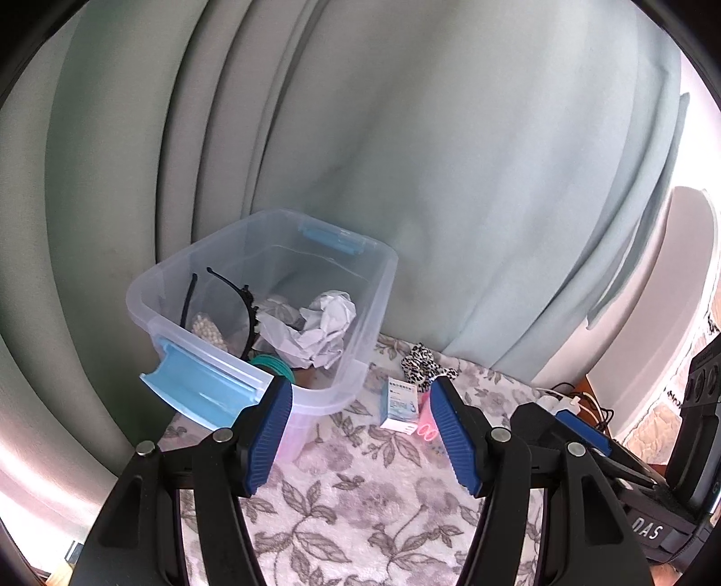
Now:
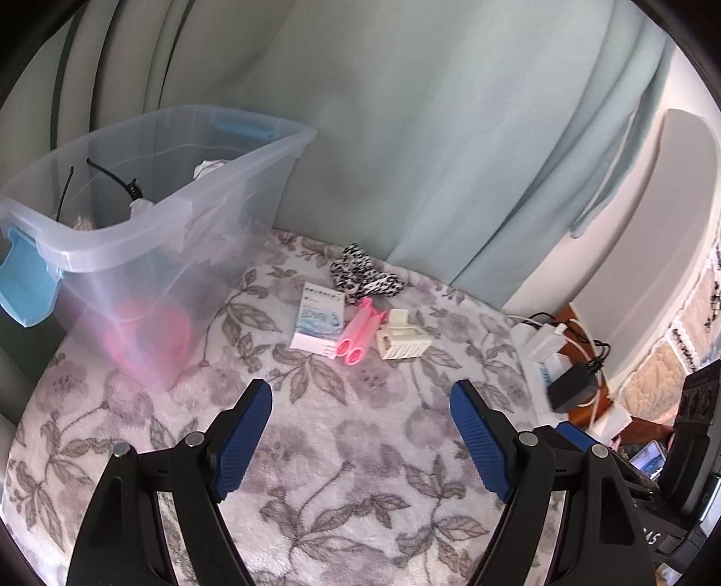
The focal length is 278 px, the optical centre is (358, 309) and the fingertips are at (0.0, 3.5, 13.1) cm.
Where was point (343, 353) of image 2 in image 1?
[422, 433]
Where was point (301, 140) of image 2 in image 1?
[393, 273]
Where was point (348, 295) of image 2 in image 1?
[418, 386]
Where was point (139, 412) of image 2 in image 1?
[272, 478]
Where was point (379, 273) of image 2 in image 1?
[440, 367]
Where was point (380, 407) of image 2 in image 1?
[443, 467]
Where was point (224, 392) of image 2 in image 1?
[337, 461]
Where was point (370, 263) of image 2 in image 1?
[432, 358]
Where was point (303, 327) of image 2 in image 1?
[392, 414]
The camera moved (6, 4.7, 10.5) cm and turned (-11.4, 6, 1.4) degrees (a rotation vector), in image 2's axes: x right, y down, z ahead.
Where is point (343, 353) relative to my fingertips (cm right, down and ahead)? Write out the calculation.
Same point in image 1: (422, 433)
Lens distortion: too large to triangulate
Depth ~ 23.0 cm
Right of the camera = (x - centre x) * depth / focal length = (343 - 358) * 23.0 / 278 = -1.2 cm
Down from the camera = (y - centre y) * depth / focal length = (353 - 309) * 23.0 / 278 = 3.6 cm
From the fingertips = (right, down, depth) - fingertips = (-1.2, 3.6, 23.0) - (0.0, 3.5, 13.1) = (-1.2, 0.1, 9.9) cm
Between the fingers? no
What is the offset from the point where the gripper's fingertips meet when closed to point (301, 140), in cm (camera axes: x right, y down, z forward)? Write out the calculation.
Same point in image 1: (393, 273)
Lens distortion: too large to triangulate
Depth ~ 22.2 cm
Right of the camera ~ -5.3 cm
Down from the camera ~ -16.0 cm
From the fingertips = (right, down, depth) - fingertips = (-5.3, -16.0, 22.2) - (0.0, 3.5, 13.1) = (-5.3, -19.5, 9.1) cm
Between the fingers? no
